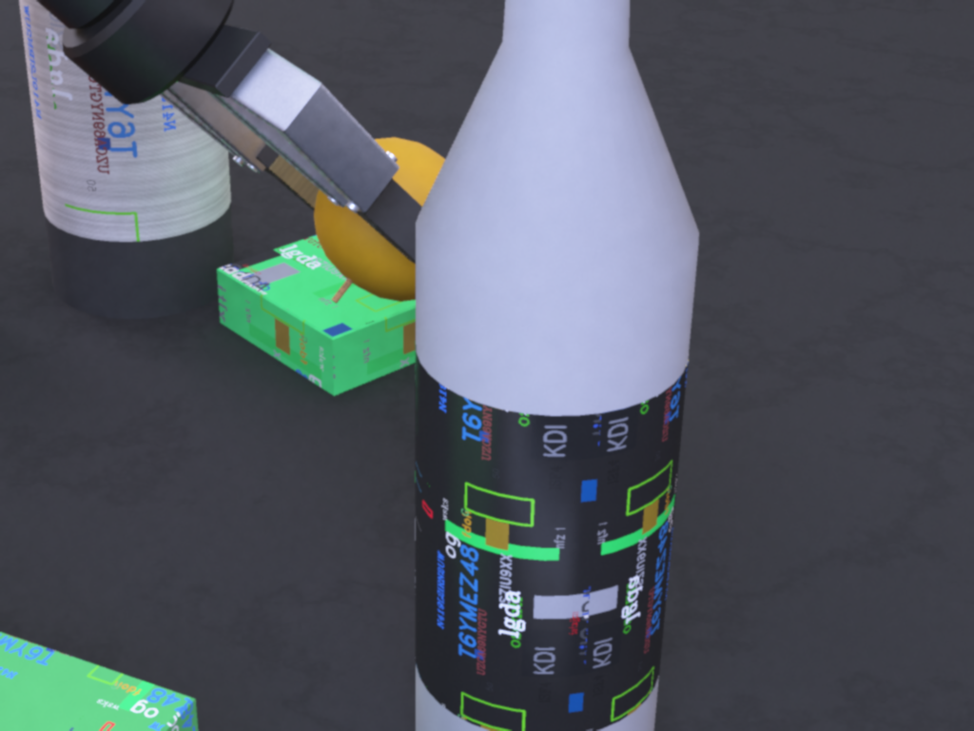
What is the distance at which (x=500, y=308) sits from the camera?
1.411 feet

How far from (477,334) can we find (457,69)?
0.689 meters

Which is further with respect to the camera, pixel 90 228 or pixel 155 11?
pixel 90 228

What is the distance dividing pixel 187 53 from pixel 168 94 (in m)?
0.094

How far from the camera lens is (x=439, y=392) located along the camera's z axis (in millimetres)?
457

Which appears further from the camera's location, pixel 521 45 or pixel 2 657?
pixel 2 657

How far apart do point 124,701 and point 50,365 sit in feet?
1.119

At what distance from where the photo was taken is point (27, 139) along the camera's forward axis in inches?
38.78

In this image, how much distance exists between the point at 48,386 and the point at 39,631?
172 millimetres

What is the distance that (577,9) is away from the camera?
16.21 inches

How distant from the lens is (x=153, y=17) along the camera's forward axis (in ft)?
1.800

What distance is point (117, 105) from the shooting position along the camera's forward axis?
2.447 ft

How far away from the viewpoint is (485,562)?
470mm

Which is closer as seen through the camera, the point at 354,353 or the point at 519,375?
the point at 519,375

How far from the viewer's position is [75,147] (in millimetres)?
759

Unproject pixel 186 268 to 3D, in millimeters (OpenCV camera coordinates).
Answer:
(-140, -45, 796)

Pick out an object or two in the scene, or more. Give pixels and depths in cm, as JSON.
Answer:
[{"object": "box", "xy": [312, 325], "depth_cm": 73.6}]

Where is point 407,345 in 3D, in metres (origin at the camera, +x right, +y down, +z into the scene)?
(-0.035, -0.009, 0.759)
